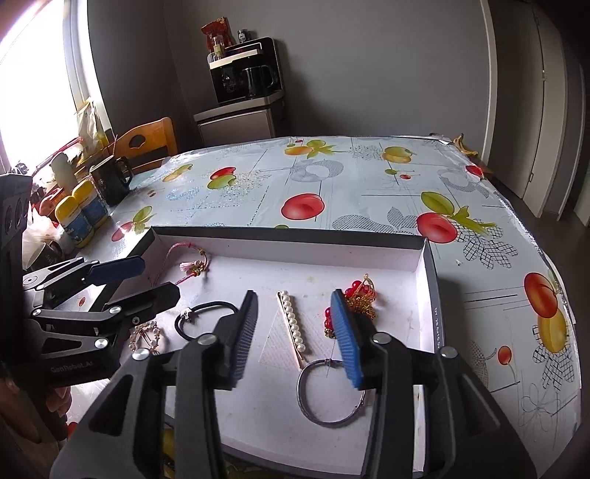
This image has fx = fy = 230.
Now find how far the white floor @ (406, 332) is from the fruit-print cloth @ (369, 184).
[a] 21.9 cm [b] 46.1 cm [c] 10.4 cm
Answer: [a] 21.9 cm
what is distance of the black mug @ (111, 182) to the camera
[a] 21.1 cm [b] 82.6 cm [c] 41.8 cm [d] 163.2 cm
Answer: [c] 41.8 cm
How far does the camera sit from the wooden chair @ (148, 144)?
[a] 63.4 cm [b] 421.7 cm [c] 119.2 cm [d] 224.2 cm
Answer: [a] 63.4 cm
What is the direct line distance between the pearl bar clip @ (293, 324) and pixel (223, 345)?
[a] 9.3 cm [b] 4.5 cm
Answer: [a] 9.3 cm
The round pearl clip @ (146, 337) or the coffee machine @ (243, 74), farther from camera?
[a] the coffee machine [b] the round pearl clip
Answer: [a] the coffee machine
